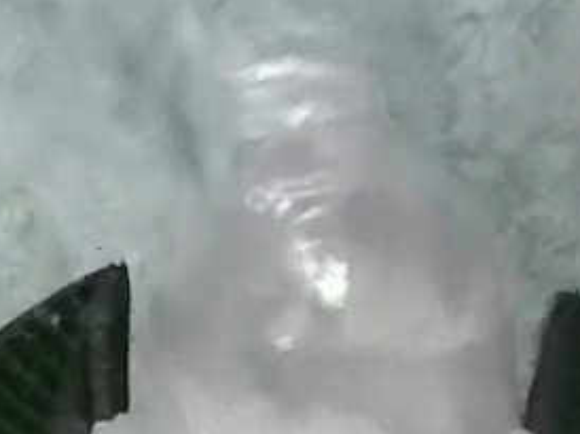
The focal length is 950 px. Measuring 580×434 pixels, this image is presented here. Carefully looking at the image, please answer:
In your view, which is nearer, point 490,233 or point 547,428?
point 547,428

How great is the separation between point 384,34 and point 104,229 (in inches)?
1.87

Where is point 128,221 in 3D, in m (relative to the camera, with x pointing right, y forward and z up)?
(-0.023, 0.134, -0.001)

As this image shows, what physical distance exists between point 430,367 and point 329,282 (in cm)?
1.9

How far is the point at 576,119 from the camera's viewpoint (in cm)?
12.8

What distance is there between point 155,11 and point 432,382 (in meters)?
0.06

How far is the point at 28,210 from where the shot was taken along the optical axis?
0.13 meters

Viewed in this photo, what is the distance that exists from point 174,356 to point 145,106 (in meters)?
0.04

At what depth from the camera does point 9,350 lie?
11.2 centimetres

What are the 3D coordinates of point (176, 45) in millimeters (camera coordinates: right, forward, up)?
(-15, 121, 22)

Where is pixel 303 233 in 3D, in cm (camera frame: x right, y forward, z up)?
(0.2, 12.5, -0.2)

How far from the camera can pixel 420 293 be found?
128mm

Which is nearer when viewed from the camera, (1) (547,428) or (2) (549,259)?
(1) (547,428)

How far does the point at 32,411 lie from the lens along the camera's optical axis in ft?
0.34

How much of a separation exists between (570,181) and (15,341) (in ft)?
0.25

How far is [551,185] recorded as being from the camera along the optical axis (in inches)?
5.25

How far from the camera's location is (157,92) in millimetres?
124

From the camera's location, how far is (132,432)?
144 millimetres

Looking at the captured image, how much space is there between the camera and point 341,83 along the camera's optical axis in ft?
0.41
